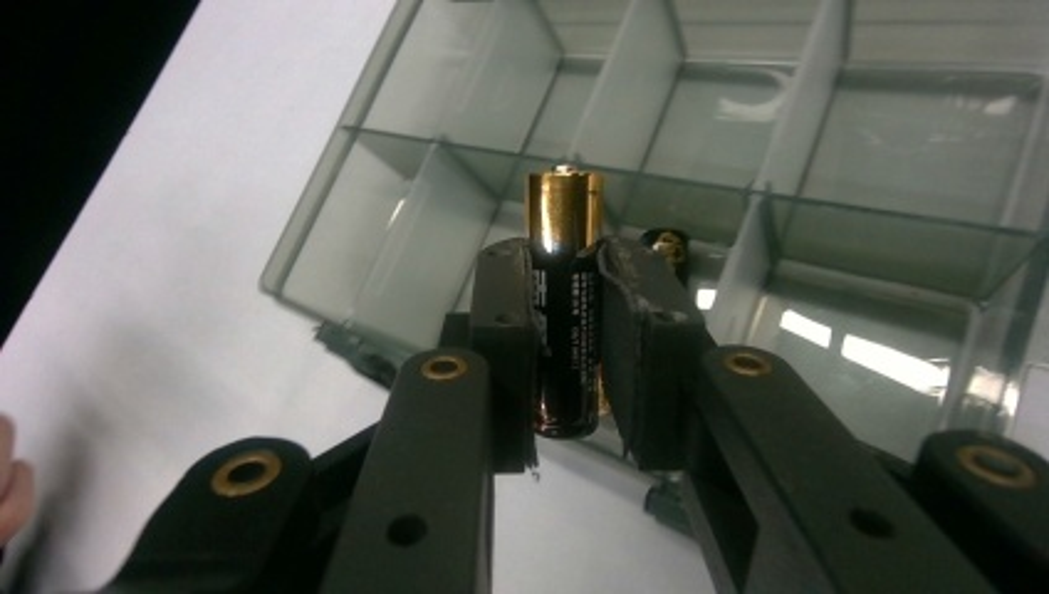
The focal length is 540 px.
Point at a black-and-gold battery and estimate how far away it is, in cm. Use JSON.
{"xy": [562, 204], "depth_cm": 8.4}
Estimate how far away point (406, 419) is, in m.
0.063
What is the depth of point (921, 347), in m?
0.127
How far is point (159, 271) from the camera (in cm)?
29.1
